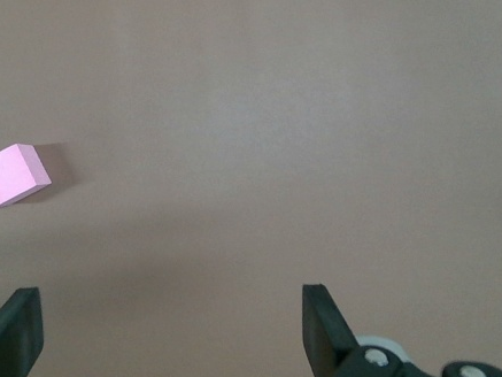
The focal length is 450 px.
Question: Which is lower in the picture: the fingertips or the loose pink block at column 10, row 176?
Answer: The fingertips are lower in the picture.

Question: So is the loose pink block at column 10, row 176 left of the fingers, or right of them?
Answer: Hmm, left.

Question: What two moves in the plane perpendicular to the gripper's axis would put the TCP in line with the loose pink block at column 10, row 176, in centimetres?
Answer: It's 22.4 cm to the left and 4.2 cm down.

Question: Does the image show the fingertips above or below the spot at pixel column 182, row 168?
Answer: In the image, the fingertips are below the spot at pixel column 182, row 168.

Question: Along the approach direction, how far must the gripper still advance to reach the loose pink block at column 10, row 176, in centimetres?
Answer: About 38.7 cm, forward only.

